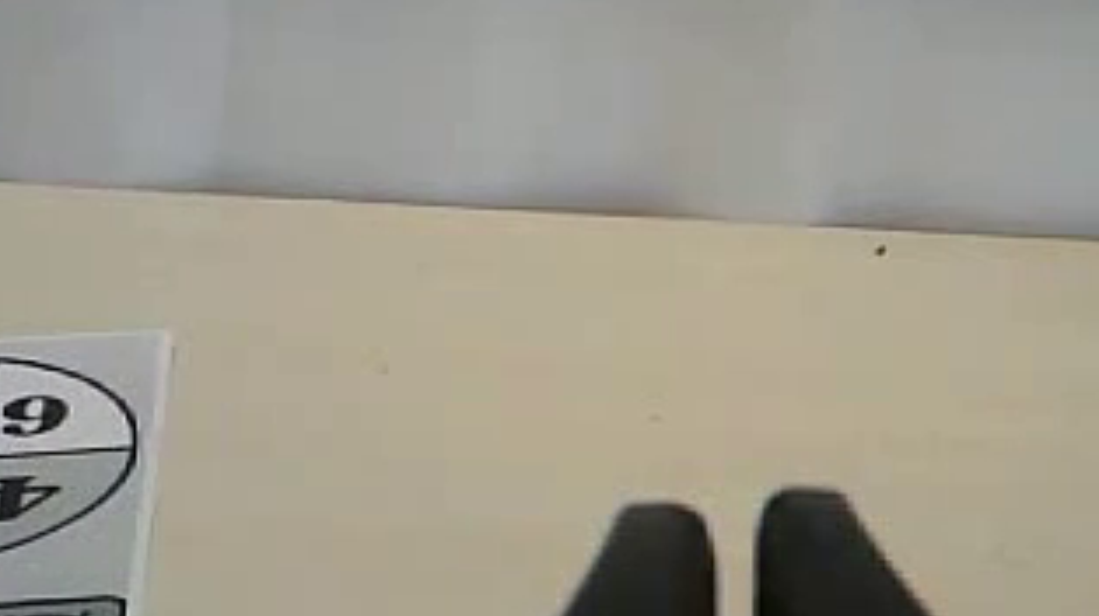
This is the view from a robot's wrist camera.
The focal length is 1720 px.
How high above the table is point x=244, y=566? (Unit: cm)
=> About 0.0 cm
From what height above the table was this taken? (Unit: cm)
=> About 30.0 cm
